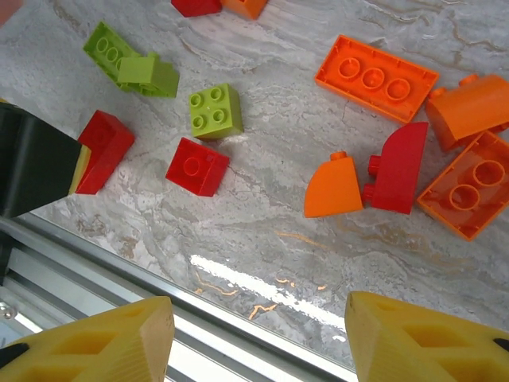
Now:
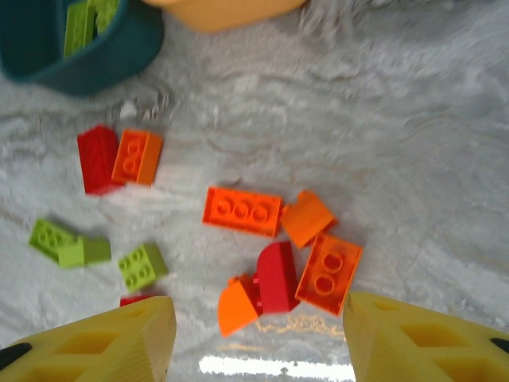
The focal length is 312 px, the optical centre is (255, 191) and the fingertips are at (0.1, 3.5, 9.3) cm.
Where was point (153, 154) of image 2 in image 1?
out of view
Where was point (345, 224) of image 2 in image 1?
out of view
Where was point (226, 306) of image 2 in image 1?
[318, 186]
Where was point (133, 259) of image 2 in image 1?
[210, 96]
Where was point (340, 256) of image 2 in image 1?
[503, 169]
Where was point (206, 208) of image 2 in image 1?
[325, 62]
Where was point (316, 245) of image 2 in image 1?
[474, 146]
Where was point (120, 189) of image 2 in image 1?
[210, 15]
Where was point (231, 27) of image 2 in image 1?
out of view
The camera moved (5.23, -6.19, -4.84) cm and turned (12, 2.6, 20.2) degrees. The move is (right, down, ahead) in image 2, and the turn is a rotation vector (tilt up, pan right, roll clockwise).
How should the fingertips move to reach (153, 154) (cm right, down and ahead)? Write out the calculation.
Match in image 1: out of view, so can't triangulate
Depth ≈ 28.6 cm
Right of the camera ≈ -9.5 cm
Down from the camera ≈ -3.4 cm
Offset = (right, down, depth) - fingertips = (-9.5, -3.4, 28.6) - (0.1, 3.5, 9.3) = (-9.6, -6.9, 19.3) cm
Would the fingertips close on that exact spot? no
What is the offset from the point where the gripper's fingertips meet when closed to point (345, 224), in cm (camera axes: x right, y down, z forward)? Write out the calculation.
Match in image 1: out of view, so can't triangulate
Depth ≈ 22.8 cm
Right of the camera = (x - centre x) · depth / focal length = (345 - 255) · 22.8 / 312 = 6.6 cm
Down from the camera = (y - centre y) · depth / focal length = (224 - 191) · 22.8 / 312 = 2.4 cm
Offset = (right, down, depth) - fingertips = (6.6, 2.4, 22.8) - (0.1, 3.5, 9.3) = (6.5, -1.1, 13.5) cm
Would the fingertips close on that exact spot? no
